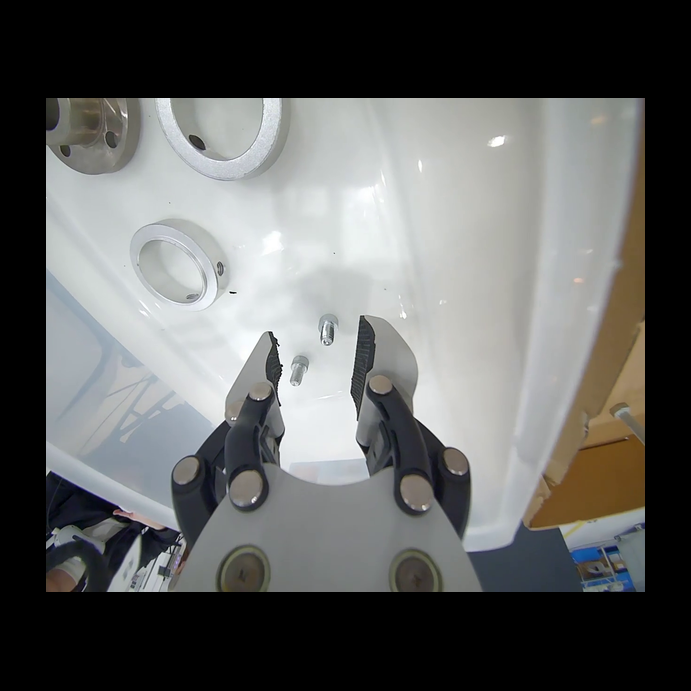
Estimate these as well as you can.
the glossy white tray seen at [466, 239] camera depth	10.6 centimeters
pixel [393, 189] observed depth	9.6 centimeters
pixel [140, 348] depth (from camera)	18.4 centimeters
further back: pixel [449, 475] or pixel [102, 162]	pixel [102, 162]
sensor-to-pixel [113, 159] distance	9.4 centimeters
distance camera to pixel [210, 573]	4.3 centimeters
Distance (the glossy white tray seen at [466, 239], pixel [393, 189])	4.4 centimeters
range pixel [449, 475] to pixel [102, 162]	18.6 centimeters
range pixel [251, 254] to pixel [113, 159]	7.2 centimeters
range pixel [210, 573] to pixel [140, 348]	19.7 centimeters
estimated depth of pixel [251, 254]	12.2 centimeters
